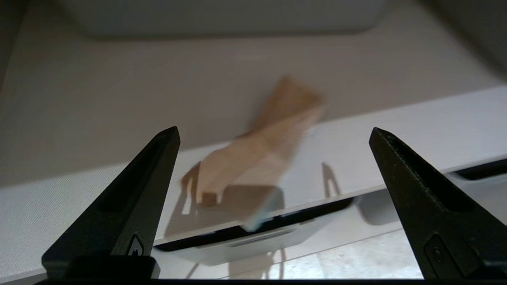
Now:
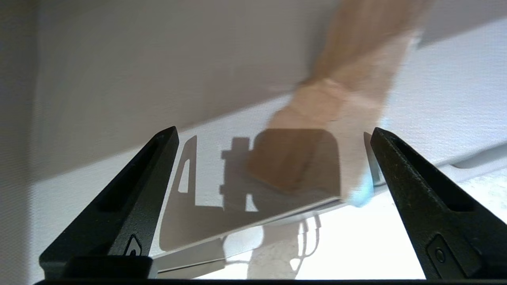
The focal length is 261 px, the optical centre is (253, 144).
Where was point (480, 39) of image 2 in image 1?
[345, 126]
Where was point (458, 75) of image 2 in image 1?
[327, 149]
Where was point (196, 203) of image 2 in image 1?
hidden
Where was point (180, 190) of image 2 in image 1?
hidden
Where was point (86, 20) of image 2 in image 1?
[51, 64]
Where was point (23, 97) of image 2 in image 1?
out of view
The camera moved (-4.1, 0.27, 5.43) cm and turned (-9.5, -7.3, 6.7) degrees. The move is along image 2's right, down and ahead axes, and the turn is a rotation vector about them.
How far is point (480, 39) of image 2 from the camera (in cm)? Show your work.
Match in image 1: (345, 126)
Lens distortion: small
With the camera's turn undone = (345, 126) rotated by (9.5, 7.3, -6.7) degrees = (382, 66)
Parallax in x = 382 - 480 = -98 px
Pixels from centre = 382 - 253 = 129 px
Depth = (focal length * move right - pixels from centre * move ahead) / parallax = (261 * (-4.1) - 129 * 5.43) / (-98) = (-1070.1 - 700.47) / (-98) = -1770.57 / (-98) = 18.1 cm
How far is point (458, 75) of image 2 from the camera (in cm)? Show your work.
Match in image 1: (327, 149)
Lens distortion: small
With the camera's turn undone = (327, 149) rotated by (9.5, 7.3, -6.7) degrees = (363, 93)
Parallax in x = 363 - 458 = -95 px
Pixels from centre = 363 - 253 = 110 px
Depth = (focal length * move right - pixels from centre * move ahead) / parallax = (261 * (-4.1) - 110 * 5.43) / (-95) = (-1070.1 - 597.3) / (-95) = -1667.4 / (-95) = 17.6 cm
